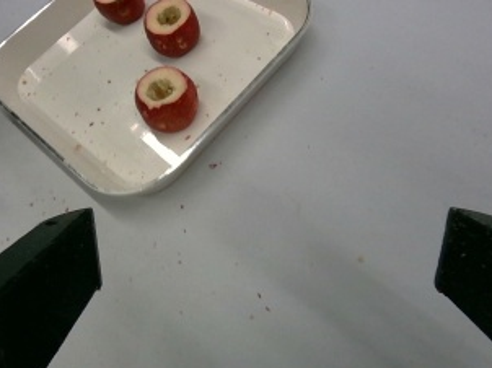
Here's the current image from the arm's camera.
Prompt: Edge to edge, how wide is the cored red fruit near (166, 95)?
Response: About 2.9 centimetres across.

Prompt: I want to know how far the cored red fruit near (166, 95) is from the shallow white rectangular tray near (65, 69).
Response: Close to 8.5 centimetres.

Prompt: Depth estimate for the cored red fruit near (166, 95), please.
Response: I'd say 17.6 centimetres.

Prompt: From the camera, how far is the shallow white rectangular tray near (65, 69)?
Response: Its depth is about 21.6 centimetres.

